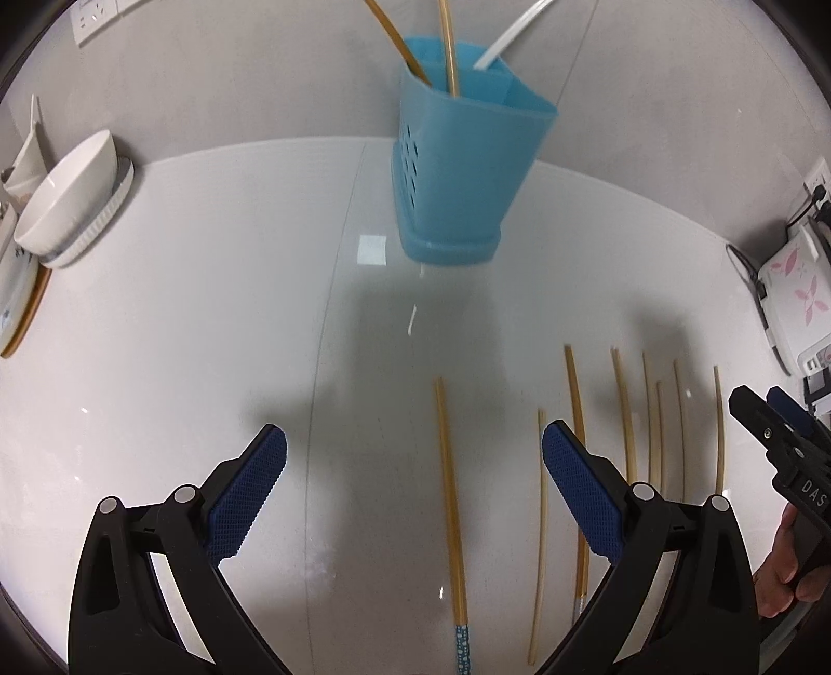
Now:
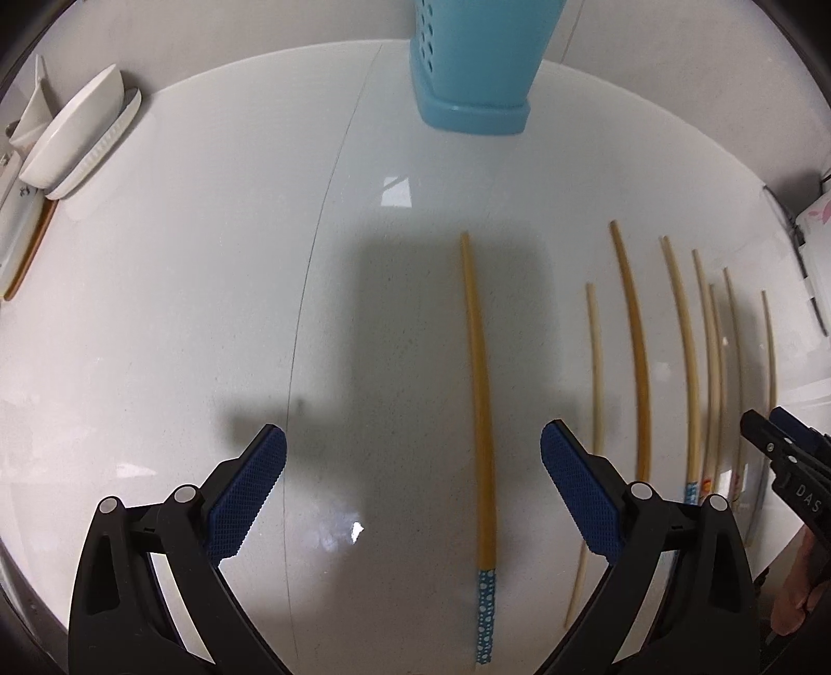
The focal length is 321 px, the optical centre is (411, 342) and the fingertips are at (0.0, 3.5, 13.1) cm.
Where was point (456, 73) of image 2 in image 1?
[434, 215]
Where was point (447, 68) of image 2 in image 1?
[426, 211]
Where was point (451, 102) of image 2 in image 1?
[428, 240]
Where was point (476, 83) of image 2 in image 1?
[452, 223]
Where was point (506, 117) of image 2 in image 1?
[477, 250]
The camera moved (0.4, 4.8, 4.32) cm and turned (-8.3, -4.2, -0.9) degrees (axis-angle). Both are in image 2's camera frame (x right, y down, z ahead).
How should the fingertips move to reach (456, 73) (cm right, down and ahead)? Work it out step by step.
Match in image 1: (434, 215)
Lens distortion: too large to triangulate
Depth by eye ≈ 13.6 cm
Right of the camera ≈ 2.6 cm
Down from the camera ≈ -15.6 cm
From the fingertips = (right, down, depth) − fingertips = (2.6, -15.6, 13.6) − (0.0, 3.5, 13.1) = (2.6, -19.1, 0.5) cm
Between the fingers? no
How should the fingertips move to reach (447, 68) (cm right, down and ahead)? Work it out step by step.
Match in image 1: (426, 211)
Lens distortion: too large to triangulate
Depth by eye ≈ 13.6 cm
Right of the camera ≈ 2.1 cm
Down from the camera ≈ -16.1 cm
From the fingertips = (right, down, depth) − fingertips = (2.1, -16.1, 13.6) − (0.0, 3.5, 13.1) = (2.1, -19.6, 0.5) cm
Between the fingers? no
